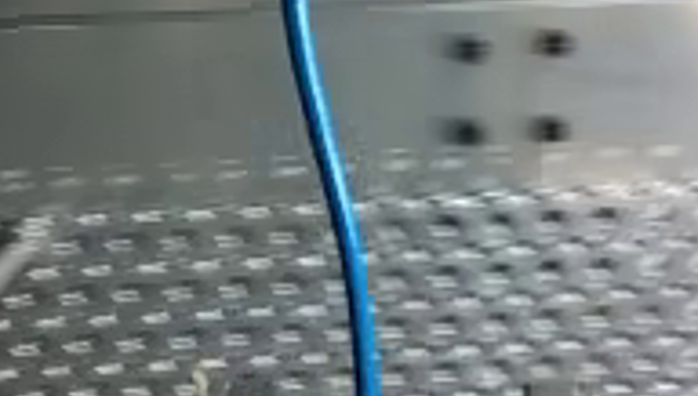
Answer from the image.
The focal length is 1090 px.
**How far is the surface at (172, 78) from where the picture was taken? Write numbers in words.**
forty centimetres

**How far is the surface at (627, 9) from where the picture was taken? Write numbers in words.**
thirty-nine centimetres

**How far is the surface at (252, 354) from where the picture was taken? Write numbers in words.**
forty-two centimetres

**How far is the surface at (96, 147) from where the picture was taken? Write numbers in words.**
forty centimetres

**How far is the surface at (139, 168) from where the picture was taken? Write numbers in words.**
forty-one centimetres

